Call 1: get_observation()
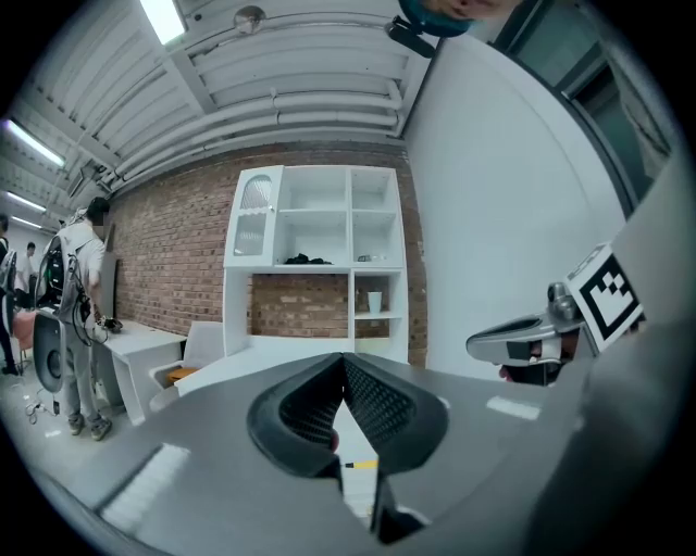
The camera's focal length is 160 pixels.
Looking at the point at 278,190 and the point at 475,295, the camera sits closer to the point at 475,295.
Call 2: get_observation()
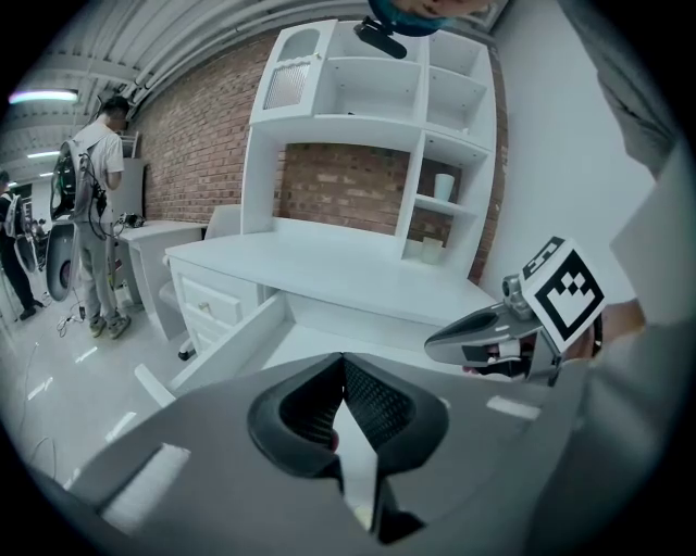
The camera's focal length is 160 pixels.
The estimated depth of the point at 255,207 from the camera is 29 in.
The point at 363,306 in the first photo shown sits 46 in from the camera.
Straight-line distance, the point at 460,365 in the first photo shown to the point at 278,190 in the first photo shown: 60 in.
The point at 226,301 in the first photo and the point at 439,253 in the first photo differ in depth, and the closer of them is the point at 226,301 in the first photo.
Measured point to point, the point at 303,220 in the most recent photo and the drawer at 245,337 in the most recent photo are 30 in apart.
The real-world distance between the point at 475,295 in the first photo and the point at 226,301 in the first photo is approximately 55 in.
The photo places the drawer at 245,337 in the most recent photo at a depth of 10 in.
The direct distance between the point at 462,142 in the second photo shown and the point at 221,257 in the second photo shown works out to 34 in.
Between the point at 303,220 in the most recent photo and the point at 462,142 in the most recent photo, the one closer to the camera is the point at 462,142 in the most recent photo.
